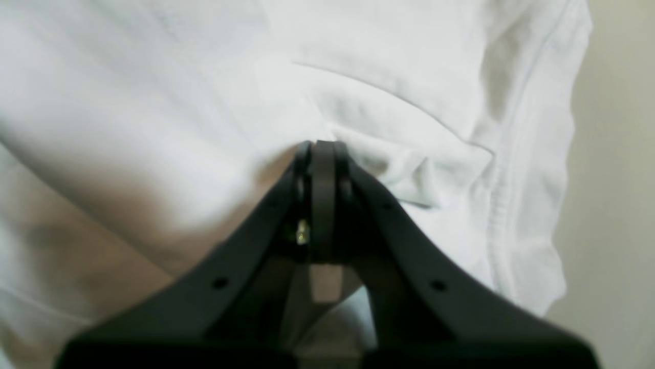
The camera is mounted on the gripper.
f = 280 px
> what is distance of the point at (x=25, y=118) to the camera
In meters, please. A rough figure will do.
0.11 m.
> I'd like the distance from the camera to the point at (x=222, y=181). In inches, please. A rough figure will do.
5 in.
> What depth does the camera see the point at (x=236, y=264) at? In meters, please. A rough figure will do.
0.06 m.
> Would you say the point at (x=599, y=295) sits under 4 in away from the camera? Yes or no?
No.
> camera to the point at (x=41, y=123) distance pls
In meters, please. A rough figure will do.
0.11 m.
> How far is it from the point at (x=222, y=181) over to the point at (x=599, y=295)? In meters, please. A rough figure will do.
0.25 m.
